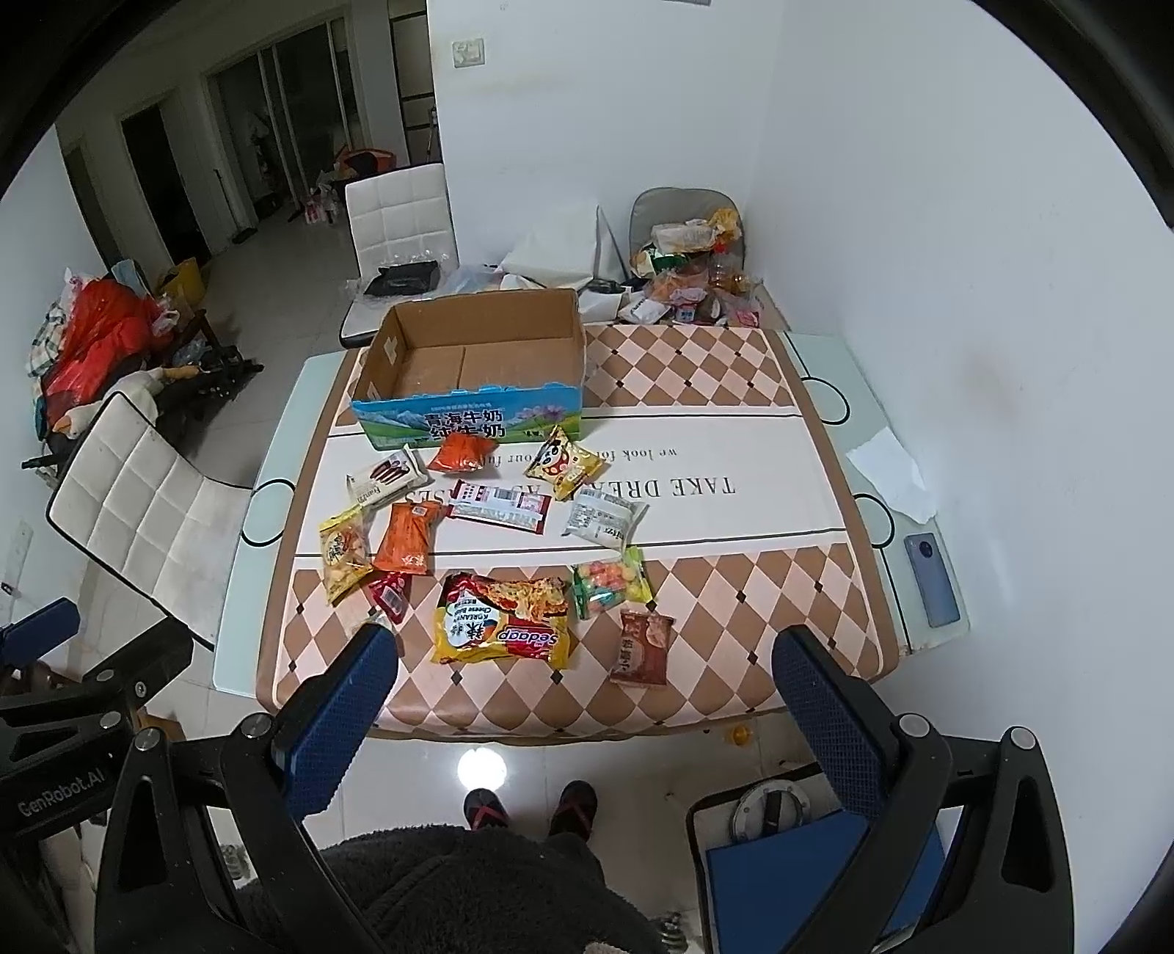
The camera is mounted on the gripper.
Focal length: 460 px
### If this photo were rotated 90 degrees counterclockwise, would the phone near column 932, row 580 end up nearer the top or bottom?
top

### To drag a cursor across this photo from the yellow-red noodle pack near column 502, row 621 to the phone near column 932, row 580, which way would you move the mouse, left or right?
right

